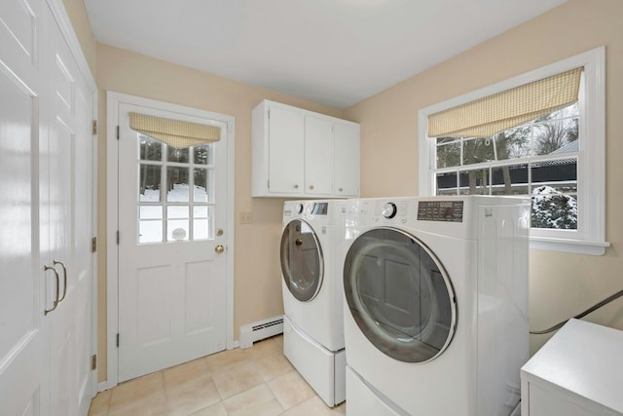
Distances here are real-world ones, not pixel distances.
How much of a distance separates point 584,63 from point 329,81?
5.44 ft

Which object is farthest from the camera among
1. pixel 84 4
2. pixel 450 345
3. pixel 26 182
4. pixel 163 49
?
pixel 163 49

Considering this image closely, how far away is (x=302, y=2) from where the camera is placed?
1.44 m

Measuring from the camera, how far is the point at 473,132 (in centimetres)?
186

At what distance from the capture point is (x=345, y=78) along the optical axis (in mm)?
2277

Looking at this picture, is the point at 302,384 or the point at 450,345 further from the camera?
the point at 302,384

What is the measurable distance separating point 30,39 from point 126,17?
39.3 inches

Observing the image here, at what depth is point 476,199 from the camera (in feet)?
3.09

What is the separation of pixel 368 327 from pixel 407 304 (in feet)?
0.95

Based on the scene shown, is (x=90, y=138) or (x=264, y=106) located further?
(x=264, y=106)

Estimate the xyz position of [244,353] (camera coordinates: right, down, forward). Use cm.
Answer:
(-58, 126, 221)

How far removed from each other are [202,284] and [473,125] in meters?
2.45

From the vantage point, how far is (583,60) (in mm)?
1370

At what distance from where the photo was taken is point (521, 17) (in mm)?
1540

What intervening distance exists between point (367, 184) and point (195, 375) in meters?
2.24

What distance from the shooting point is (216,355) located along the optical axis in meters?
2.17

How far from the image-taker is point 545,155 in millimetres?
1557

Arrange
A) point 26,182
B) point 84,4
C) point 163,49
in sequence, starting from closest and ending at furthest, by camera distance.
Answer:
point 26,182, point 84,4, point 163,49

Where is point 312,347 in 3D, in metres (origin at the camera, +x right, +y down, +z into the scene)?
(0.01, 0.96, 1.76)

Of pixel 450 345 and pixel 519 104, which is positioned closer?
pixel 450 345

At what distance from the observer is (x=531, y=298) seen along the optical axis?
5.06 feet

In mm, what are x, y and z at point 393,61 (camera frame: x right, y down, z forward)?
(652, -1157, 2023)

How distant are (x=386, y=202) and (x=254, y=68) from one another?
1.67 metres
